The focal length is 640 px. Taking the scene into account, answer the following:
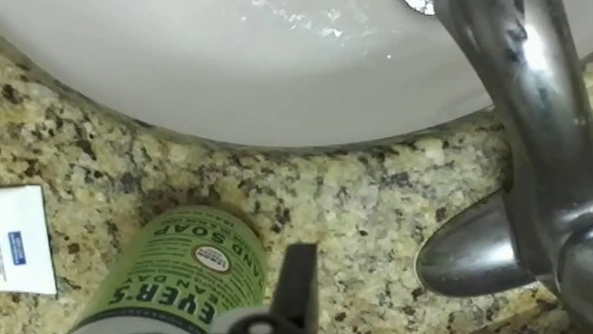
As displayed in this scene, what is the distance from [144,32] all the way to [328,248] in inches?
5.14

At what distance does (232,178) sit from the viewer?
1.007 ft

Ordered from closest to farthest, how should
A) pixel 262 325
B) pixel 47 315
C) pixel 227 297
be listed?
pixel 262 325
pixel 227 297
pixel 47 315

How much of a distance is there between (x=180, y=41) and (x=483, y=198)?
0.157 m

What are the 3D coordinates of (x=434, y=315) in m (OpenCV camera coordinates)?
(0.070, 0.076, 0.320)

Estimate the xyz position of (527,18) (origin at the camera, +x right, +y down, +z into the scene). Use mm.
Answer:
(75, -48, 202)

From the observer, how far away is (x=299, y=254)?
14.7 centimetres

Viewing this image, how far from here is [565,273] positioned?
0.769ft

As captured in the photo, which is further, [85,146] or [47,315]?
[47,315]

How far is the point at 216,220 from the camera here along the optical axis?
291 mm

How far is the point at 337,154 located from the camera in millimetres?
299

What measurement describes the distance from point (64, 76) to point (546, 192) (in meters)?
0.221

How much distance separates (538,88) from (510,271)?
0.111 m

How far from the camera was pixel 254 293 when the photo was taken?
0.897ft

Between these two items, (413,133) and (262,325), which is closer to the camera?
(262,325)

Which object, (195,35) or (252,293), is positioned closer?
(252,293)

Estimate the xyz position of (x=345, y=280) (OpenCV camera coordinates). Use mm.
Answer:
(25, 57, 319)

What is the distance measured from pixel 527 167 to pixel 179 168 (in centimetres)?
15.9

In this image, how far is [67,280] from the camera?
337 millimetres

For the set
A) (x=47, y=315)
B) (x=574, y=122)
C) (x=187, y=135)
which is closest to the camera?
(x=574, y=122)

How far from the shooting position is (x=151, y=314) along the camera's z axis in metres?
0.222

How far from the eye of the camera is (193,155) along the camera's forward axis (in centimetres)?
30.6

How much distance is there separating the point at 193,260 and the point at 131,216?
7.5 cm
